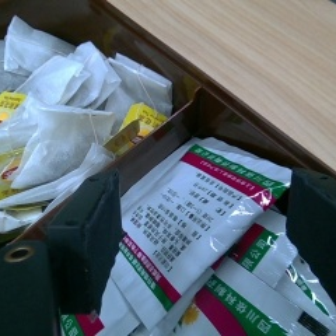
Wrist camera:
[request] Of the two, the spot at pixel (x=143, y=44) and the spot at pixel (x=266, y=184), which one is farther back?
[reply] the spot at pixel (x=143, y=44)
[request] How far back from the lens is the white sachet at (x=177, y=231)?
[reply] 0.122 m
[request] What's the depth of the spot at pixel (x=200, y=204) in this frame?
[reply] 0.125 m
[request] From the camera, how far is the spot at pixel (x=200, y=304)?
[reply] 0.117 m
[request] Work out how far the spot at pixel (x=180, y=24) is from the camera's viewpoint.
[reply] 0.249 m
